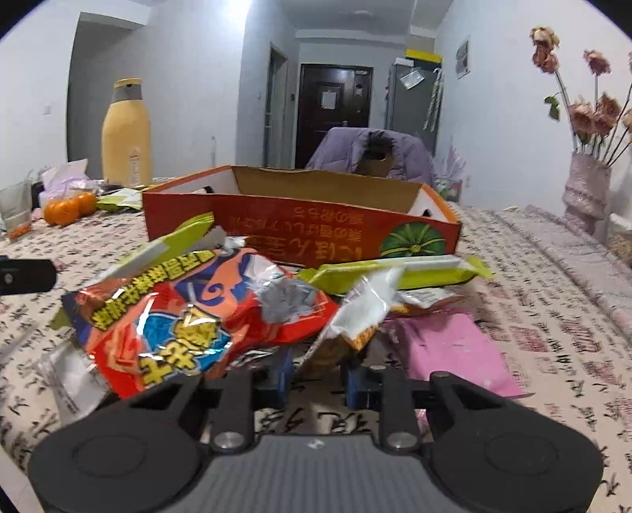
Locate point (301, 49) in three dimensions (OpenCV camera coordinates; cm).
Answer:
(-25.6, -377.6, 359.3)

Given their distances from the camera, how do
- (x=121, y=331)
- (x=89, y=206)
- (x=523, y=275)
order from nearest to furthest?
(x=121, y=331) → (x=523, y=275) → (x=89, y=206)

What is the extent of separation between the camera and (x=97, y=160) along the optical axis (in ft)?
8.95

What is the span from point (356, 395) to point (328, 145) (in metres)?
1.29

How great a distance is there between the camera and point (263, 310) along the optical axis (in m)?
0.16

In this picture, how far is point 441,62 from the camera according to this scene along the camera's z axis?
7.316 ft

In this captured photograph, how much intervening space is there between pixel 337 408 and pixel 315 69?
16.607ft

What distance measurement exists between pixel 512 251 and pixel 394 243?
11.64 inches

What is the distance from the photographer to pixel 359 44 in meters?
3.40

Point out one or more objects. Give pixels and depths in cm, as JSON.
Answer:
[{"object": "pink packet", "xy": [446, 351], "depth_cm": 15.3}, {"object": "silver-white snack packet", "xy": [356, 316], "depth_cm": 12.5}, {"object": "big red-orange packet", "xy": [178, 316], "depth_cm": 13.6}, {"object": "orange cardboard box", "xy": [300, 228], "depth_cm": 25.3}]

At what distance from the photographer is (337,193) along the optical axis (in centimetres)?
44.7

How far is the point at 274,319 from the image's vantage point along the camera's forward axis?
0.529ft

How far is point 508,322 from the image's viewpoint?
22.1cm

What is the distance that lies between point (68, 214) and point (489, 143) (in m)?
1.85

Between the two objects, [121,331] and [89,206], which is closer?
[121,331]

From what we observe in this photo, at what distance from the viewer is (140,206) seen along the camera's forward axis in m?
0.45

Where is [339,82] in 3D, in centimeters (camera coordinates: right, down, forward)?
(34.8, -321.8, 385.8)
